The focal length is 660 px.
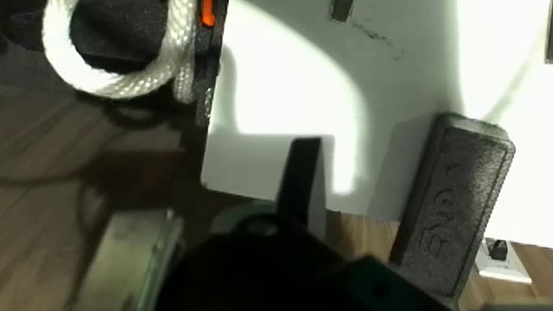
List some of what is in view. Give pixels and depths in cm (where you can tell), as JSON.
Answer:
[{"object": "looped white rope", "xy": [68, 56]}, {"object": "dark rectangular eraser", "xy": [453, 200], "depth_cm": 43.0}]

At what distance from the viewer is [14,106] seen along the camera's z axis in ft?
4.546

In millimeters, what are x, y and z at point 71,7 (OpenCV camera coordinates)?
(-140, -104, 483)

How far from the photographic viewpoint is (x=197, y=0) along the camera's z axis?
17.06 inches

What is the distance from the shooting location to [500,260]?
3.460 feet

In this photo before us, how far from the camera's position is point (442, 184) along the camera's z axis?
0.431m

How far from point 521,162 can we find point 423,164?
7.2 cm

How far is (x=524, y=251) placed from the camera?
1102mm

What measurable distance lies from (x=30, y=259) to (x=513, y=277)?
679 mm

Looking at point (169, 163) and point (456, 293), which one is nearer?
point (456, 293)

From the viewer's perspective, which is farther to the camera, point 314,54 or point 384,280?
point 314,54

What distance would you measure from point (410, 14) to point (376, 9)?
0.022 metres

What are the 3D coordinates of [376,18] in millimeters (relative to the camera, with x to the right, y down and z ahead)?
(64, -89, 419)

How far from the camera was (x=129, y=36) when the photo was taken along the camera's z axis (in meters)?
0.494

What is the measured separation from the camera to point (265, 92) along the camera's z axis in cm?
44.4

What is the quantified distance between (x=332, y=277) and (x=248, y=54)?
352 mm

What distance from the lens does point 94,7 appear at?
19.28 inches
